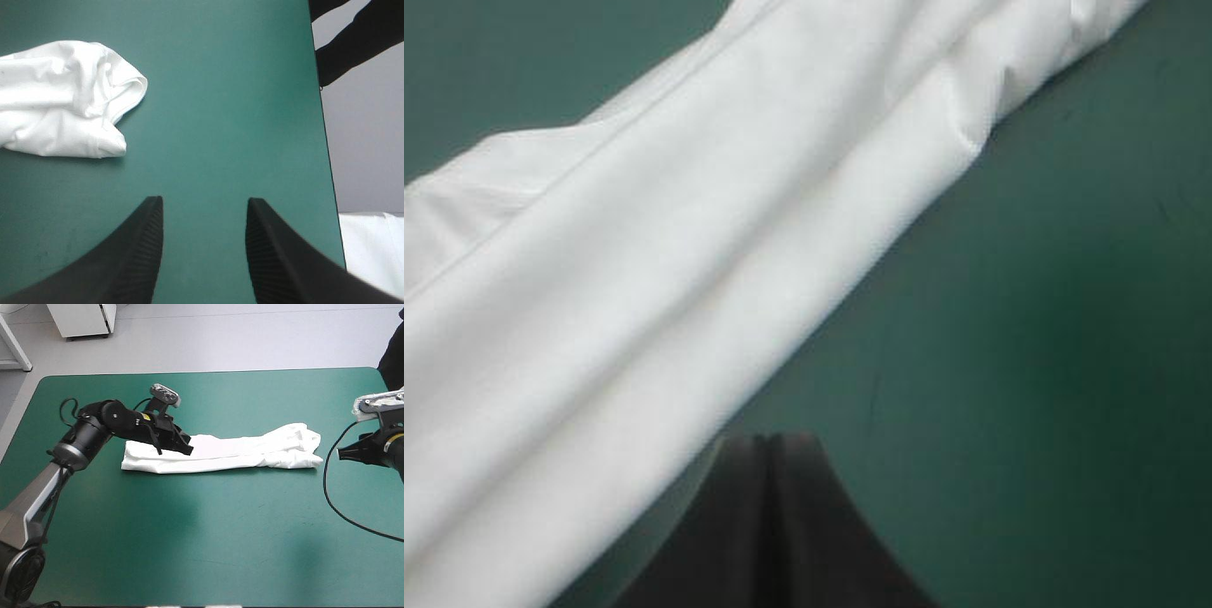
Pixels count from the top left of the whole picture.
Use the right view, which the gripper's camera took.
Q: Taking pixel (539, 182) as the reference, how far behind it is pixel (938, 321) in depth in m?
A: 0.042 meters
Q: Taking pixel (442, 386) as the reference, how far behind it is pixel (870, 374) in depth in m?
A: 0.067 meters
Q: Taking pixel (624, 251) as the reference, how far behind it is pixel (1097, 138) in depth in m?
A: 0.097 meters
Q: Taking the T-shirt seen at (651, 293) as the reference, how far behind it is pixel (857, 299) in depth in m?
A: 0.049 meters
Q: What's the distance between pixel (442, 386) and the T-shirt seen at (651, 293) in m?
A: 0.065 meters
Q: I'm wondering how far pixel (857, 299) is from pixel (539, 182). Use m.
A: 0.118 meters
